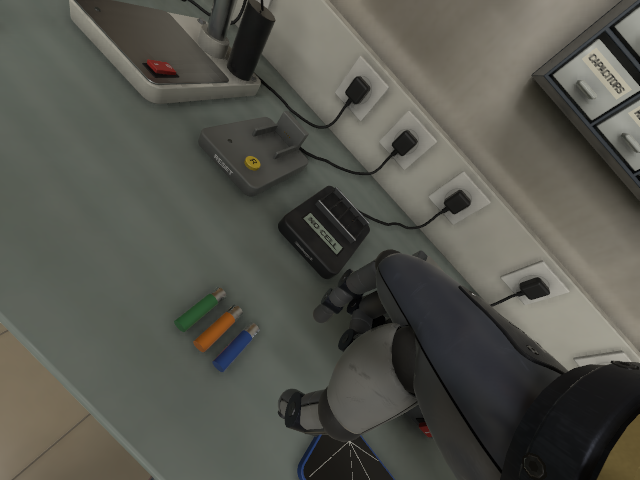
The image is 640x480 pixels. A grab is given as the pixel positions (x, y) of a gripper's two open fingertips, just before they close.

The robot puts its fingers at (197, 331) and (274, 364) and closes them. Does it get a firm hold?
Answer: No

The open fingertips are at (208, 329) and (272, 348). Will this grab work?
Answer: No

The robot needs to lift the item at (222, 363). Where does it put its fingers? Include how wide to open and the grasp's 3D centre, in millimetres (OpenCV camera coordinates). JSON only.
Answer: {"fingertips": [[207, 387], [261, 317]], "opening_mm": 81, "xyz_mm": [-81, 106, 254]}

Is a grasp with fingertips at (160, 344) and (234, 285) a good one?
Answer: Yes

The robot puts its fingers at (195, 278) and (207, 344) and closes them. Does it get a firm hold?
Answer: No

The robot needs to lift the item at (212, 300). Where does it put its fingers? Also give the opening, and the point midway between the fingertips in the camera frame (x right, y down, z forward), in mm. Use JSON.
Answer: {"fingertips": [[168, 333], [227, 290]], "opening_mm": 66, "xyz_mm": [-116, 68, 252]}

